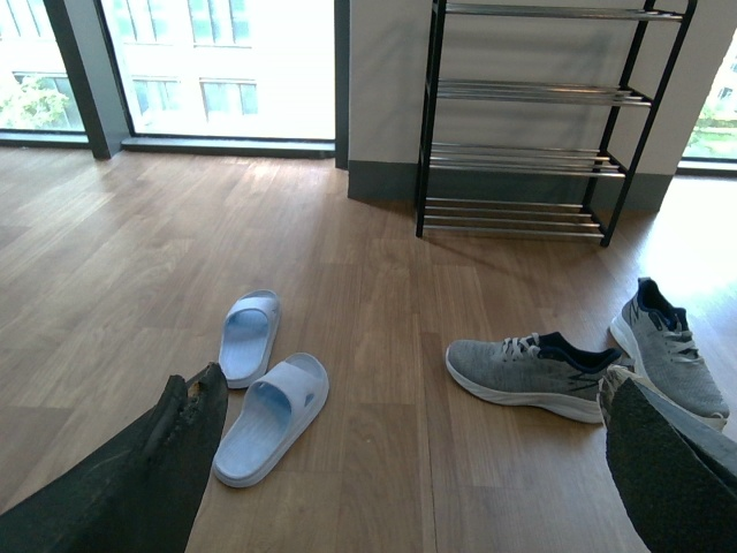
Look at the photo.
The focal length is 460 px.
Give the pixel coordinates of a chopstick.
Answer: This photo doesn't show any chopstick.
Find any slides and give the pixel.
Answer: [274, 418]
